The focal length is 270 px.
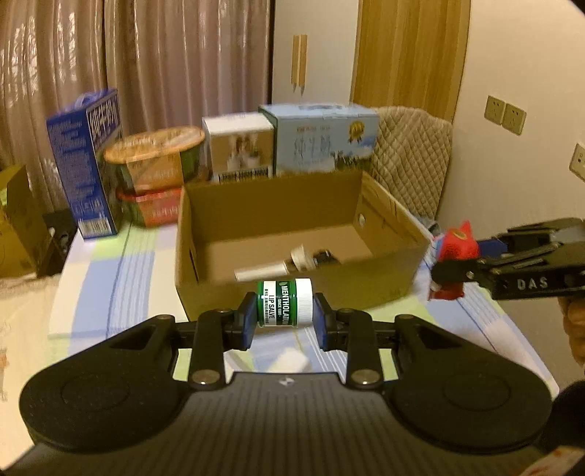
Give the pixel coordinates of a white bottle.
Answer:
(271, 269)

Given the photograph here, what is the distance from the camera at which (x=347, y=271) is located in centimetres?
31.5

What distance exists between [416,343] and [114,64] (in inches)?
57.47

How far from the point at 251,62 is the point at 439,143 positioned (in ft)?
3.42

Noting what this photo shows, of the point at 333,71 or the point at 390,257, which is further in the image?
the point at 333,71

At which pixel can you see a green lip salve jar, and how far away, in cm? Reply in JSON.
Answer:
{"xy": [284, 302], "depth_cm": 13.4}

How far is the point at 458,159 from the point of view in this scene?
2.921 ft

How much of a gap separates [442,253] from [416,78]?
0.79 m

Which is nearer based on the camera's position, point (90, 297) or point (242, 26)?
point (90, 297)

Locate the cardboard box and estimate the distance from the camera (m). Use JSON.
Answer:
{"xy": [278, 200], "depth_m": 0.482}

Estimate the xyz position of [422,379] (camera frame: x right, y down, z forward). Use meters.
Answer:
(0.034, 0.036, 0.054)

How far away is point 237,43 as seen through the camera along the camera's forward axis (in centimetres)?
115.7

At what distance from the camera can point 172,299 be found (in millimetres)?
399

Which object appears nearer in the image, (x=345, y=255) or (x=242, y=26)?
(x=345, y=255)

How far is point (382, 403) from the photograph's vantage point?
0.05m

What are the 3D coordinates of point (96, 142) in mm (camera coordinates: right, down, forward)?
(-352, -166, 396)

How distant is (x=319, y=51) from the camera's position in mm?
793

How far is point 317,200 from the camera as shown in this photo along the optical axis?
1.652 ft

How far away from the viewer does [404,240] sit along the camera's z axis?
395 millimetres

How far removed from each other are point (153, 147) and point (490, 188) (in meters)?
1.04
